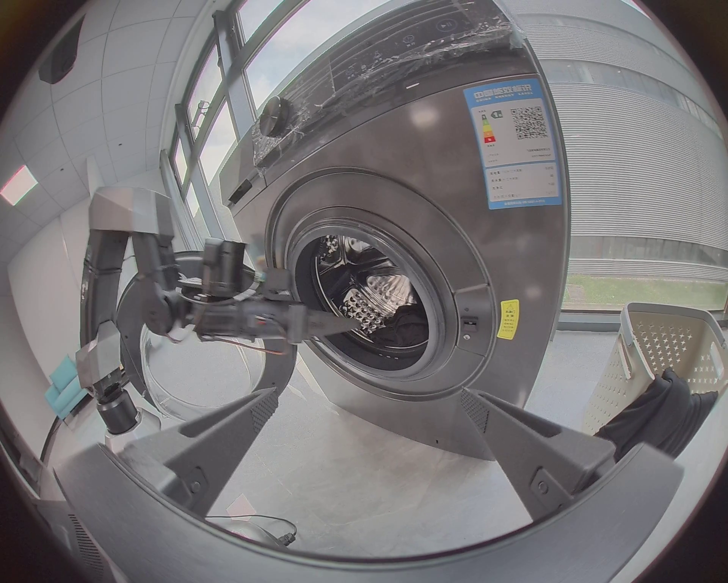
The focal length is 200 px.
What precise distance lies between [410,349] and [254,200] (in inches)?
17.40

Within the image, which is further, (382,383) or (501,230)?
(382,383)

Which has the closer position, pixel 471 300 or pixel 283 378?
pixel 471 300

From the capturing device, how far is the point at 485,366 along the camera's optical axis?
23.9 cm

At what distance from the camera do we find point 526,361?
199mm

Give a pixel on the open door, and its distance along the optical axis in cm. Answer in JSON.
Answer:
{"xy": [198, 365], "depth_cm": 35.3}

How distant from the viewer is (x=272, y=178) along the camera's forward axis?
10.84 inches

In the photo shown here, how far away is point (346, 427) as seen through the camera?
0.599 meters

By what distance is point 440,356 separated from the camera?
0.930 feet

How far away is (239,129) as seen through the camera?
3.142 ft

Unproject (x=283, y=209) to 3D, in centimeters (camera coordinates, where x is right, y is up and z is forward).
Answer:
(-13.7, 13.9, 30.7)

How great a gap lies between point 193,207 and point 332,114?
3.397 meters

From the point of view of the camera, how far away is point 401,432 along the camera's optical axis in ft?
1.653

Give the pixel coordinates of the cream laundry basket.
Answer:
(653, 334)

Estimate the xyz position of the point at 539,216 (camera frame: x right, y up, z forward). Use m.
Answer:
(0.154, 0.066, 0.130)

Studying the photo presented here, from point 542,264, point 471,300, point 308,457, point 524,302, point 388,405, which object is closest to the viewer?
point 542,264

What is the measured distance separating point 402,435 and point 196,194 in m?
3.339

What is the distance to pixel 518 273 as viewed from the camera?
0.540ft

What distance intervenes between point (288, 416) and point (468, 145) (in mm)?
938
